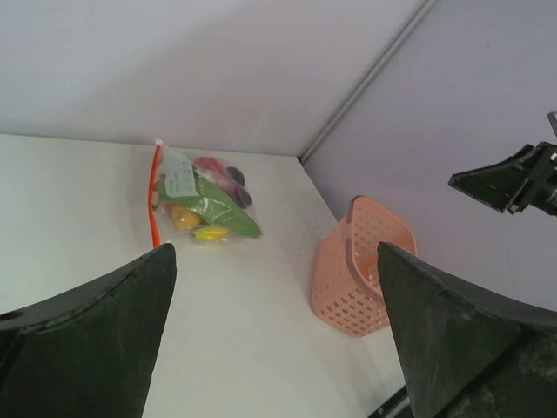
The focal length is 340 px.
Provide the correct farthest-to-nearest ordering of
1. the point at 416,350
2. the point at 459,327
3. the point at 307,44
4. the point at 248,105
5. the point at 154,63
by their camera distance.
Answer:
the point at 248,105, the point at 307,44, the point at 154,63, the point at 416,350, the point at 459,327

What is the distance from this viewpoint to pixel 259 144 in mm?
1006

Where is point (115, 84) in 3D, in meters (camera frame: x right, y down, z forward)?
(-0.315, -0.237, 0.638)

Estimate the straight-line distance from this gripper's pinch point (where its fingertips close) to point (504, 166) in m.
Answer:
0.425

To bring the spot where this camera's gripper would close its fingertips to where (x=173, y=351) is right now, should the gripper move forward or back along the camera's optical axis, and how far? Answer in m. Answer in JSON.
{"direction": "forward", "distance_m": 0.375}

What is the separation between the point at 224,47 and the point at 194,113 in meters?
0.173

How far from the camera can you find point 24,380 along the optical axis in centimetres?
6.2

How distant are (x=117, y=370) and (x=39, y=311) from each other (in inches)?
1.15

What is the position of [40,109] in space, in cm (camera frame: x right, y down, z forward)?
(-43.7, -18.2, 60.8)

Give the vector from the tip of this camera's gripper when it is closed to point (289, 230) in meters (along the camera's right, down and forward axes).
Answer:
(0.023, 0.034, 0.712)

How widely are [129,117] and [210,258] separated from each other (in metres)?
0.346

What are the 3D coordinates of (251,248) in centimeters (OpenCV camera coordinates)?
(-6.4, 8.6, 75.1)

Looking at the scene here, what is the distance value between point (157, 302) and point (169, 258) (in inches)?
0.79

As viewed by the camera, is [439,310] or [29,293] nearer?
[439,310]

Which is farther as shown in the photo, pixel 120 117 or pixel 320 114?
pixel 320 114

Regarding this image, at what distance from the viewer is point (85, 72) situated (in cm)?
59.4

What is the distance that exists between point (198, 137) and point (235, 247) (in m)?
0.316

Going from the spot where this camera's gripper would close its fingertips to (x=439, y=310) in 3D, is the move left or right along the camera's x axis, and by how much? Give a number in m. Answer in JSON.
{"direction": "right", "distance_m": 0.046}

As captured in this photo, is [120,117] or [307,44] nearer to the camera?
[120,117]

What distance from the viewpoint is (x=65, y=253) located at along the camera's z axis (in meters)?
0.527

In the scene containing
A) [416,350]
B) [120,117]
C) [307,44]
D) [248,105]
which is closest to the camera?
[416,350]

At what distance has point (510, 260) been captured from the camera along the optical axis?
2.461ft

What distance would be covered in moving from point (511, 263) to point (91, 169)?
908 millimetres

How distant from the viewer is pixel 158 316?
12.7cm

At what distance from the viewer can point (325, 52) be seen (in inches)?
32.42

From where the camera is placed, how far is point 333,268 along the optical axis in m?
0.704

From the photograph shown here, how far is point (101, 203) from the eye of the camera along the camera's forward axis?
617 millimetres
